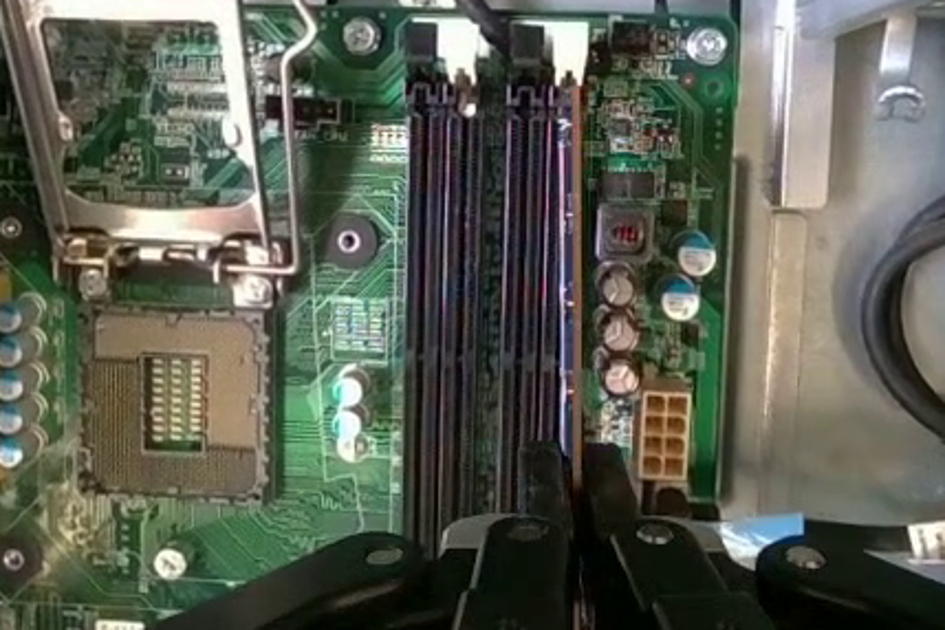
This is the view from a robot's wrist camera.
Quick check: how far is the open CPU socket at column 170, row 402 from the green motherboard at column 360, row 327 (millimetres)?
45
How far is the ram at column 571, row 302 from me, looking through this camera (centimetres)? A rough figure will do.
17
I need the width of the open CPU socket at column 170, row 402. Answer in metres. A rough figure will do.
0.04
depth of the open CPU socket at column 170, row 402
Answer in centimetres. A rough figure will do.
19
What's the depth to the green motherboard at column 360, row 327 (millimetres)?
189
